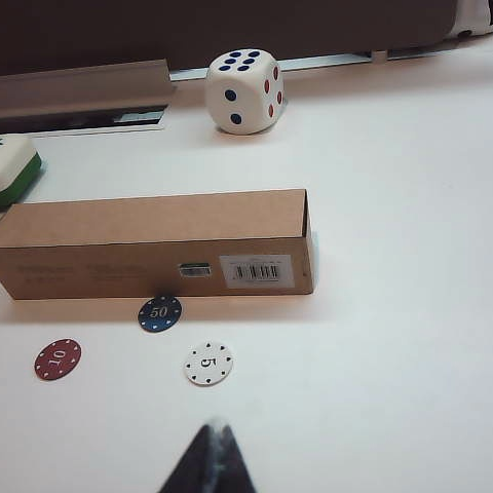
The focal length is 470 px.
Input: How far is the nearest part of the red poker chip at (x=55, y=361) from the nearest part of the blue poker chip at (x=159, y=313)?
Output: about 2 in
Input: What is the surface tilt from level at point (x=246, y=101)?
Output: about 90°
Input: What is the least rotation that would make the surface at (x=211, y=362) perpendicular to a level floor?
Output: about 89°
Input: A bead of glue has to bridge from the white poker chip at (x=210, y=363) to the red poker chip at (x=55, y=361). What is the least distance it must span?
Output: about 4 in
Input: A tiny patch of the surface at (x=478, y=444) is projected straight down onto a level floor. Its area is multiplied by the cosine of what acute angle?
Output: about 0°
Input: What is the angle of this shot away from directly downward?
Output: about 47°
